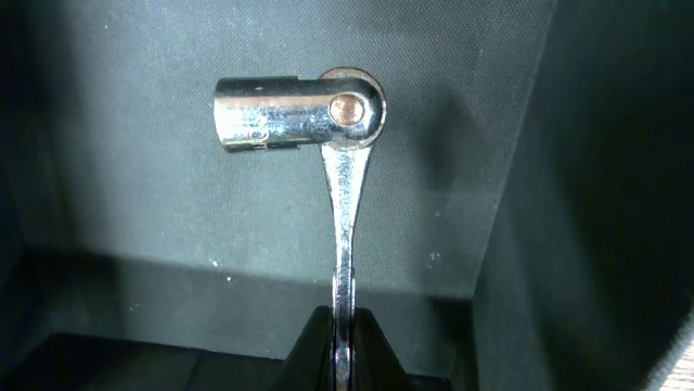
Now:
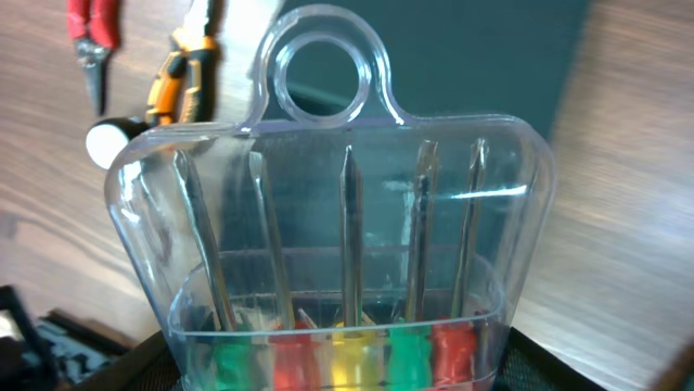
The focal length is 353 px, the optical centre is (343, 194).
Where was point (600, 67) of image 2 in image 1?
out of view
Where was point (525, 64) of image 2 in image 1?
out of view
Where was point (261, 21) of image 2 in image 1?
out of view
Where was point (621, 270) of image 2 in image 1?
out of view
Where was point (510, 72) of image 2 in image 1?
out of view
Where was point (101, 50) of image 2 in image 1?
out of view
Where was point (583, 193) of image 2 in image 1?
out of view
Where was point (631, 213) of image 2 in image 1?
out of view
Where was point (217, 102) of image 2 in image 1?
out of view
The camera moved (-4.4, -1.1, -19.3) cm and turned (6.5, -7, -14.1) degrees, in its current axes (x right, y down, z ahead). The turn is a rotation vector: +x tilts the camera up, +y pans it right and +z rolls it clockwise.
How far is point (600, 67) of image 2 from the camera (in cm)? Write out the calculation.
In image 1: out of view, so can't triangulate
Estimated depth ≈ 26.0 cm
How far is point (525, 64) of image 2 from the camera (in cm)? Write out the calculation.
In image 1: out of view, so can't triangulate
Estimated depth ≈ 22.6 cm
